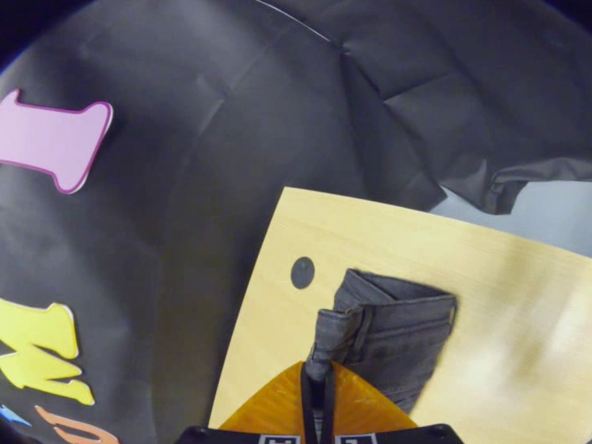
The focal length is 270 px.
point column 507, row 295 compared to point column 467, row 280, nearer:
point column 507, row 295
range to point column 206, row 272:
49cm
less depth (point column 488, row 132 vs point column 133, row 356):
point column 133, row 356
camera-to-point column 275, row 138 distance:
51cm
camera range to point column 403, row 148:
77cm
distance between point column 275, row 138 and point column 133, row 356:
60cm
